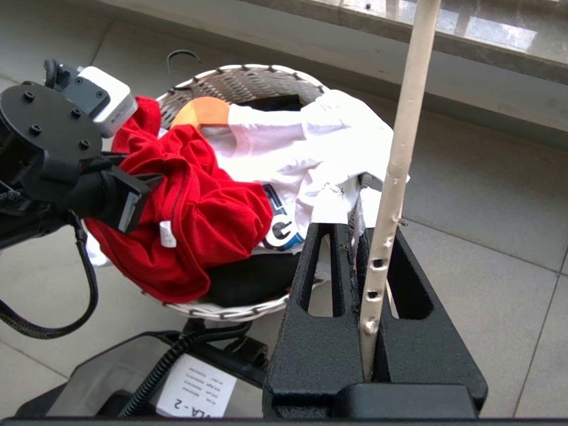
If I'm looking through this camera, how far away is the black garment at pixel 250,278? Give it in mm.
~504 millimetres
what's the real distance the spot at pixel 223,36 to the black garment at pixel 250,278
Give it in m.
~0.62 metres
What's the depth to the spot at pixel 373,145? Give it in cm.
~45 centimetres
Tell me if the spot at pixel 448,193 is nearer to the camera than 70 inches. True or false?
true
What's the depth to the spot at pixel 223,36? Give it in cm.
~88 centimetres
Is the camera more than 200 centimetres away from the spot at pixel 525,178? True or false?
false
